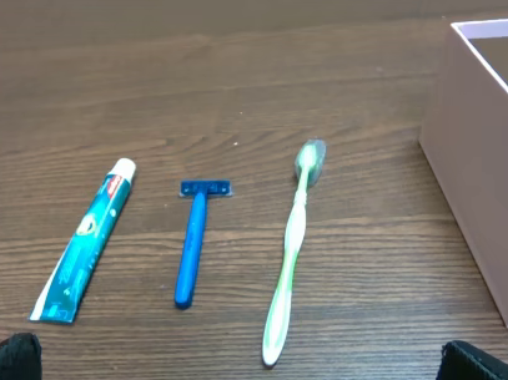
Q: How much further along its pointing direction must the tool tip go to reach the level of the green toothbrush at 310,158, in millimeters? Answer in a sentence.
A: The approach-axis offset between the TCP and the green toothbrush at 310,158 is 241 millimeters.
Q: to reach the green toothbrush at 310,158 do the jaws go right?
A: yes
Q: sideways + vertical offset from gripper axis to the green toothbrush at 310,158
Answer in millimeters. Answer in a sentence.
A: In the gripper frame, pointing the fingers straight at the green toothbrush at 310,158 calls for a shift of 53 millimeters to the right and 33 millimeters down.
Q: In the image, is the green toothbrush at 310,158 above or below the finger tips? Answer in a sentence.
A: The green toothbrush at 310,158 appears above the finger tips in the image.
